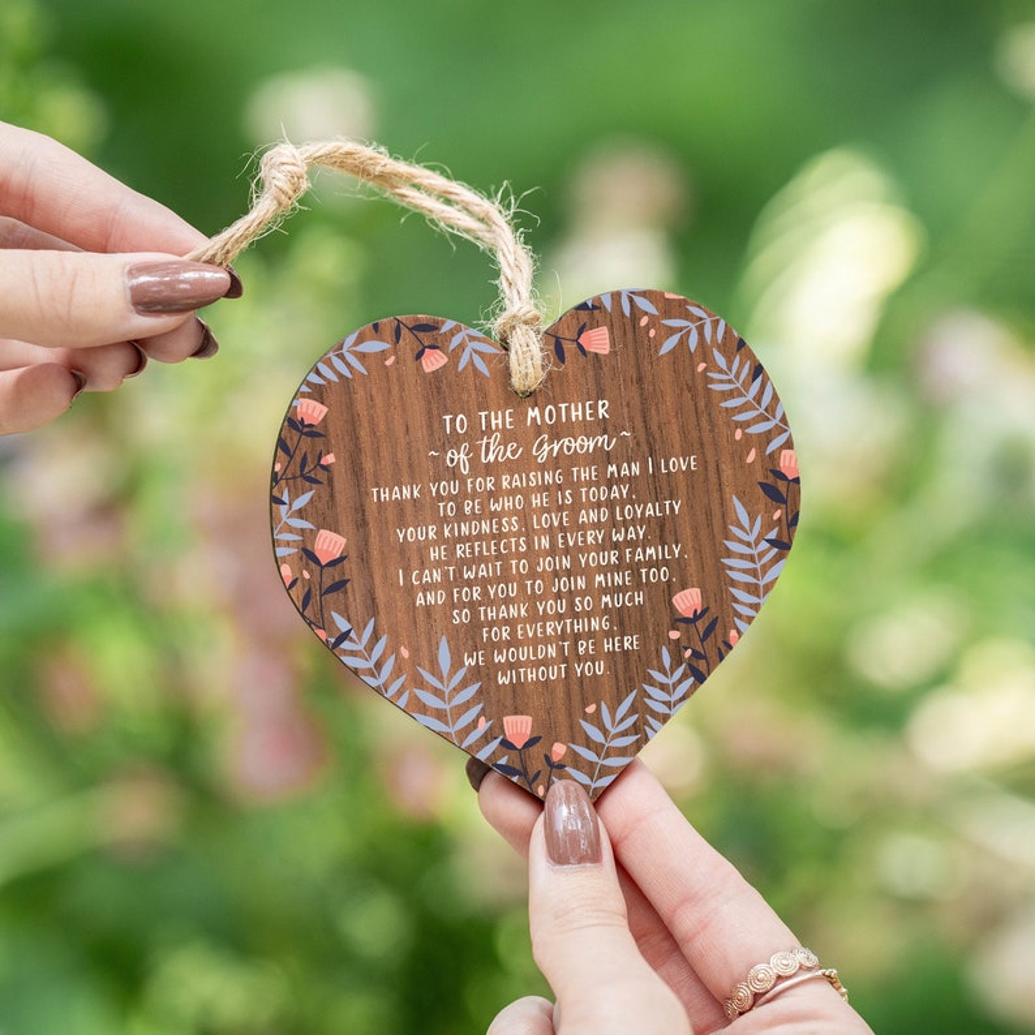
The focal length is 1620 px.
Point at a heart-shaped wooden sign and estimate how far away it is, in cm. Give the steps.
Location: (537, 525)
Edge pixels: (279, 561), (795, 490)
Span in the image = sqrt((795 - 279)**2 + (561 - 490)**2) = 521 px
True span ~ 9.6 cm
Distance = focal length * true span / span in the image = 1620 * 9.6 / 521 = 29.9 cm
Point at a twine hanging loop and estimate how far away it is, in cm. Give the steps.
Location: (415, 197)
Edge pixels: (261, 166), (540, 314)
Span in the image = sqrt((540 - 261)**2 + (314 - 166)**2) = 316 px
True span ~ 5.8 cm
Distance = focal length * true span / span in the image = 1620 * 5.8 / 316 = 29.7 cm
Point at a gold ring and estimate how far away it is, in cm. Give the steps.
Location: (776, 974)
Edge pixels: (722, 1004), (834, 970)
Span in the image = sqrt((834 - 722)**2 + (1004 - 970)**2) = 117 px
True span ~ 2.1 cm
Distance = focal length * true span / span in the image = 1620 * 2.1 / 117 = 29.1 cm
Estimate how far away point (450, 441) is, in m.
0.296
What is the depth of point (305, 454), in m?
0.292
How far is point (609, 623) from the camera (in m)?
0.298
